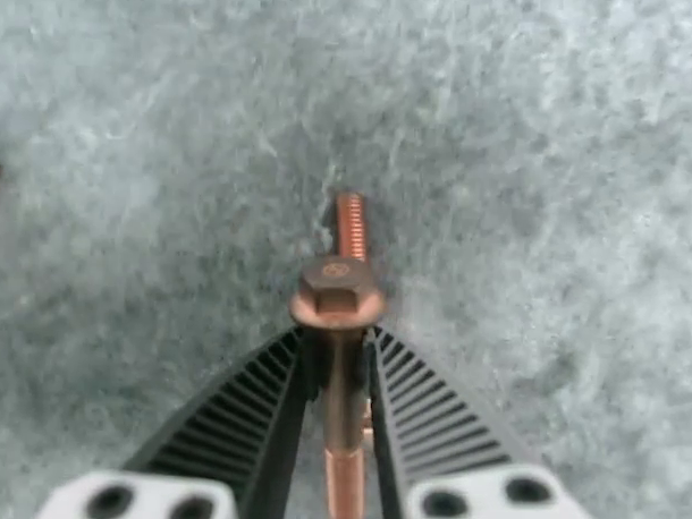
Let me know the depth of the spot at pixel (32,219). [mm]
=> 160
How much distance separates the camera from the spot at pixel (396,283), in mm?
=> 158
How far back from the lens is the spot at pixel (450,83), in mm?
=> 163
Not the pixel distance, the real one: how far is the spot at pixel (646,219) from the spot at pixel (290,254), in mm?
=> 109
